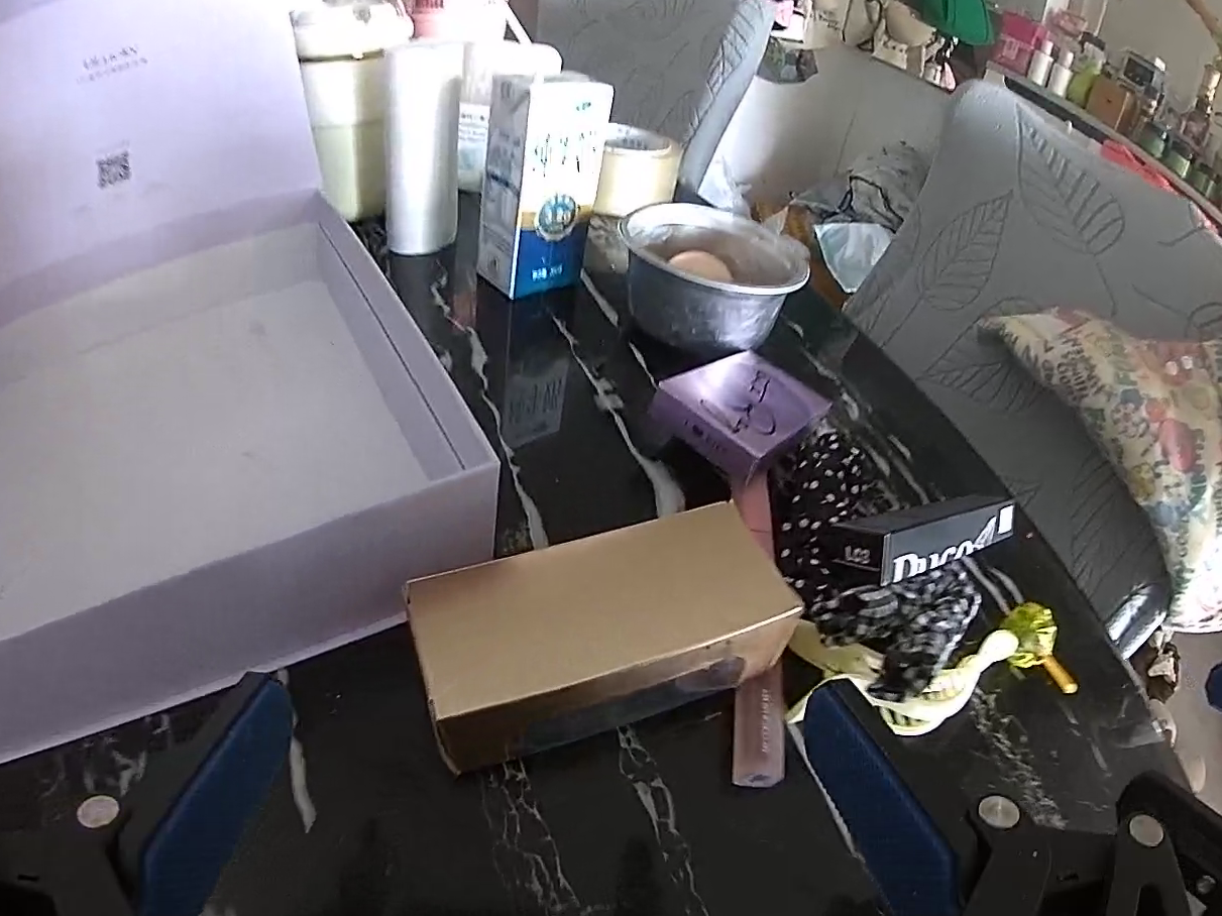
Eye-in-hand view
Query: Which direction, right or left, would a robot push the open lilac box located at (x=161, y=443) to get it to the purple box located at (x=737, y=413)?
Result: right
Query: Direction check: does moving the open lilac box located at (x=161, y=443) to the gold box located at (x=595, y=645) mean going left or right in the image?
Result: right
Query: With the gripper camera view in mind, would the gold box located at (x=595, y=645) be wider than 40 mm? Answer yes or no.
Result: yes
Query: Hey, how would you shift the open lilac box located at (x=161, y=443) so it ends up where the metal bowl located at (x=713, y=287) is? Use the camera's left/right, up/down and forward/back. Give it in mm.
Result: right by 240 mm; up by 70 mm; forward by 27 mm
Query: Would carrying the metal bowl located at (x=713, y=287) to the gold box located at (x=595, y=645) move it farther from the camera or closer to the camera?
Result: closer
Query: relative to the gold box located at (x=595, y=645), is the purple box located at (x=737, y=413) down or up in the photo
Result: up
